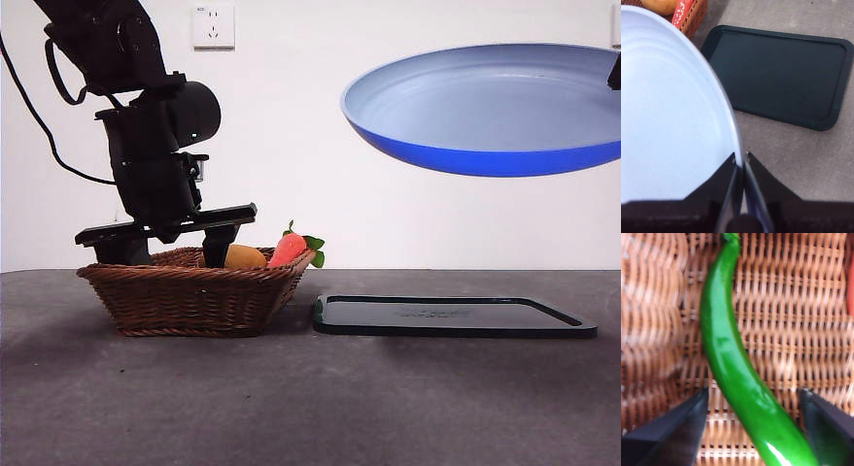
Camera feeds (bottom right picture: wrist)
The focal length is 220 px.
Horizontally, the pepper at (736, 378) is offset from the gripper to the left.
